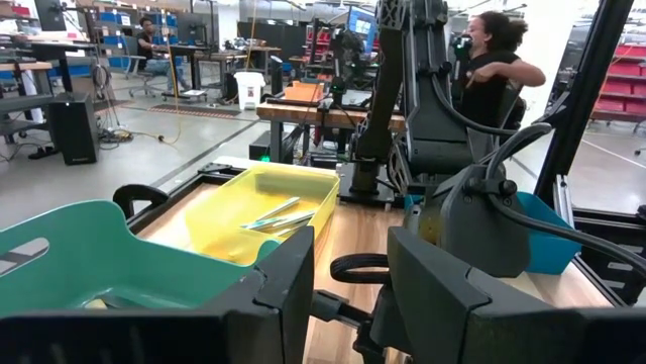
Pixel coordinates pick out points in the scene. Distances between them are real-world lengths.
Prompt: Calculate the distance from the spot at (163, 183) to the spot at (119, 269). Roughly is fine.
Response: 8 ft

Prompt: How far is the spot at (163, 183) from where the picture was taken? Roughly is fine.
Response: 9 ft

Prompt: The spot at (264, 19) vs the spot at (99, 285): is the first one farther from the camera? (Y/N)
Response: Y

Prompt: Could you estimate how far the spot at (285, 135) is from the camera? Roughly is fine.
Response: 7 ft

Prompt: Is it the spot at (400, 231) or the spot at (121, 29) that's farther from the camera?
Response: the spot at (121, 29)

Prompt: distance from the spot at (99, 285) to the spot at (121, 29)? Roughly is fine.
Response: 19 ft

Prompt: Checking: how far is the spot at (264, 19) from the spot at (285, 135)? Roughly is fine.
Response: 12 ft

